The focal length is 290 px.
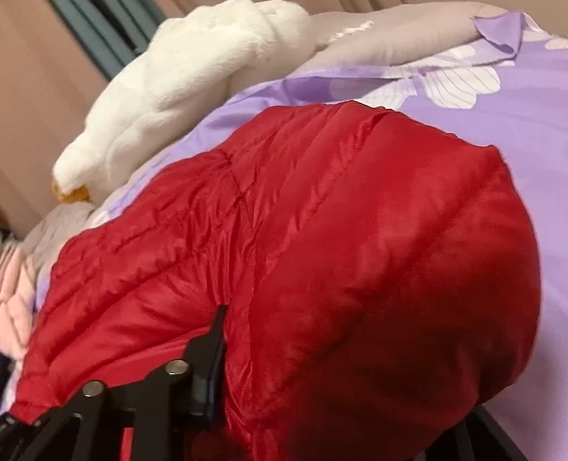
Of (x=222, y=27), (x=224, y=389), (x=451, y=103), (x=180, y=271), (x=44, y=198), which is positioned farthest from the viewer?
(x=44, y=198)

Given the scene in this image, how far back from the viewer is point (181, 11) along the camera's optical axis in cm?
76.8

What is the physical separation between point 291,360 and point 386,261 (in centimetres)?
3.2

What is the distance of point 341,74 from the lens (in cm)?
28.4

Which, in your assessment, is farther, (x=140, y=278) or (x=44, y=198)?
(x=44, y=198)

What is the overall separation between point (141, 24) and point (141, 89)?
749 millimetres

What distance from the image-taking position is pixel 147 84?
35.2 cm

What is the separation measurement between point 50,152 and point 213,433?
1.38 metres

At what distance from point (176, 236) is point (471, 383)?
13.9cm

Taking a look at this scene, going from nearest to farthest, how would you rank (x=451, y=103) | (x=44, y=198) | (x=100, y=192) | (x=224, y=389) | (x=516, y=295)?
(x=516, y=295) < (x=224, y=389) < (x=451, y=103) < (x=100, y=192) < (x=44, y=198)

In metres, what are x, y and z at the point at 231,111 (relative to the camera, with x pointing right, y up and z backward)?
(-0.062, 0.144, -0.323)

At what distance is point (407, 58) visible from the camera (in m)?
0.29

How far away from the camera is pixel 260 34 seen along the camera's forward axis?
317 mm

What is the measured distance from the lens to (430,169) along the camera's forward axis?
6.7cm

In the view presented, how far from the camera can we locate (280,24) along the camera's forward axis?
1.113 ft

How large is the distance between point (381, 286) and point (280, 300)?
1.09 inches

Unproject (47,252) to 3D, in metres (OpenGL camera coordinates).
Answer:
(-0.668, -0.055, -0.611)

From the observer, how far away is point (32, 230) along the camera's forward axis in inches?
37.66

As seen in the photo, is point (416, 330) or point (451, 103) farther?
point (451, 103)

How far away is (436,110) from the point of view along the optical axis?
21.1 cm

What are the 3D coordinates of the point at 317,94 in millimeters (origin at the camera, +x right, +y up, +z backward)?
(39, 157, -306)

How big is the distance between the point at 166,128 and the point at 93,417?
0.40 m
